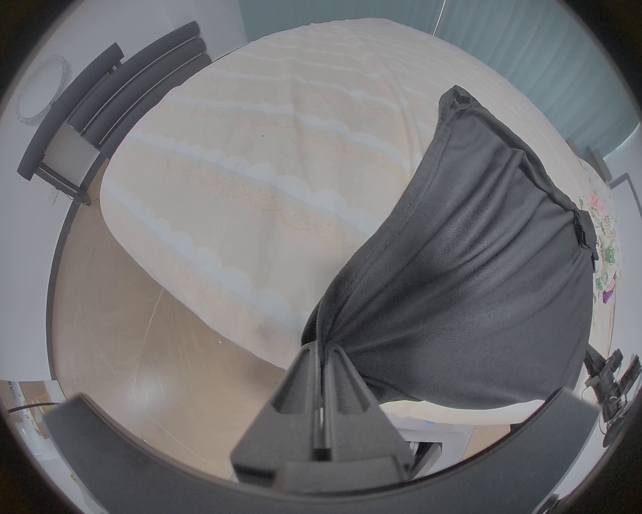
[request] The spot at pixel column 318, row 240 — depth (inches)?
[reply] 4.4 in
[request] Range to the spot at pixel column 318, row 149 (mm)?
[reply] 127 mm
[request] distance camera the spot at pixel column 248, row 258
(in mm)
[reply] 108 mm
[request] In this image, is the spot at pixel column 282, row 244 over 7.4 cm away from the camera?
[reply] yes
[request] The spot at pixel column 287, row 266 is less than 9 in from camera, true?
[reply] yes
